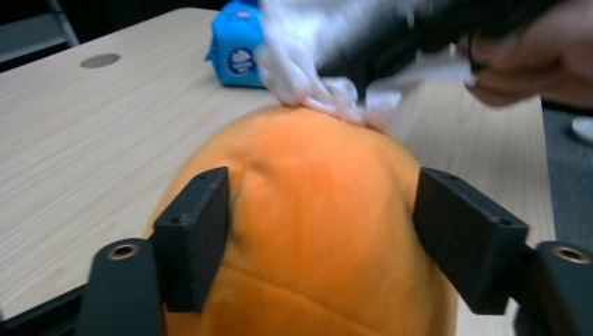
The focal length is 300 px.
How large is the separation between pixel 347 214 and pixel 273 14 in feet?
0.271

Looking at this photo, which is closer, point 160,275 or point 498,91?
point 160,275

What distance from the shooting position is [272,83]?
0.129m

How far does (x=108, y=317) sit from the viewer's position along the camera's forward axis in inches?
1.84

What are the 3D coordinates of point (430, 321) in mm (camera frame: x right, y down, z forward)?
(37, 42, 83)

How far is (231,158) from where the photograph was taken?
99 mm

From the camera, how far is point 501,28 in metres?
0.118

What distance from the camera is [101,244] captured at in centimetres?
19.2

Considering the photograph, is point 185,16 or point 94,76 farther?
point 185,16

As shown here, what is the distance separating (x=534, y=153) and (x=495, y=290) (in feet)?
0.774

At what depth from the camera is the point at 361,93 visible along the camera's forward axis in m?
0.127

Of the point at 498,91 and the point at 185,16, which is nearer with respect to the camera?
the point at 498,91

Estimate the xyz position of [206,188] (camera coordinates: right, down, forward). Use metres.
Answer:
(-0.024, 0.005, 0.081)

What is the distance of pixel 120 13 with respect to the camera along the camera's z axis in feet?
4.705

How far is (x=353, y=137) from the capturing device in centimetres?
11.7

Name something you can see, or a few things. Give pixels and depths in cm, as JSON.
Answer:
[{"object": "wipe", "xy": [308, 63], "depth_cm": 12.0}, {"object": "toy", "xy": [315, 182], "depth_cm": 8.9}]

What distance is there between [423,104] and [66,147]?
33.8cm
